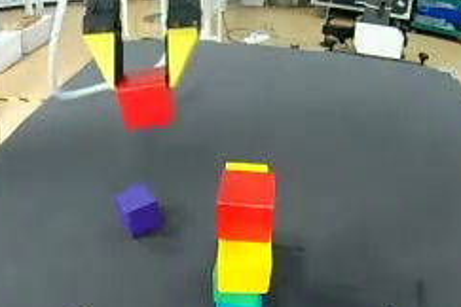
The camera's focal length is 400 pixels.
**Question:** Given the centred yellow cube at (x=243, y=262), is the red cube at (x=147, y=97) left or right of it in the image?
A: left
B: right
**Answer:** A

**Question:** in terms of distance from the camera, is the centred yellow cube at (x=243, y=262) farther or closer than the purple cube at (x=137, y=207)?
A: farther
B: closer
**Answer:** B

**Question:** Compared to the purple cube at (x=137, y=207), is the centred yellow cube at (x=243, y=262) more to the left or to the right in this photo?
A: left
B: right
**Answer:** B

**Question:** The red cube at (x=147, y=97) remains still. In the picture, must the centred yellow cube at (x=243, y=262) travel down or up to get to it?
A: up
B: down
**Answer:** A

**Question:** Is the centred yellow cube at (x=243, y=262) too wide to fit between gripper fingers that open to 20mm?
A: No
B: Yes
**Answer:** B

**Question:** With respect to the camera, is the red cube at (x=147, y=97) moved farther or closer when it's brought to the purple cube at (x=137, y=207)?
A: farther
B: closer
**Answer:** A

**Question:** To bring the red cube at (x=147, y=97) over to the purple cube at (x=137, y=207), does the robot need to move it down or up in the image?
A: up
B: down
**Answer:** B

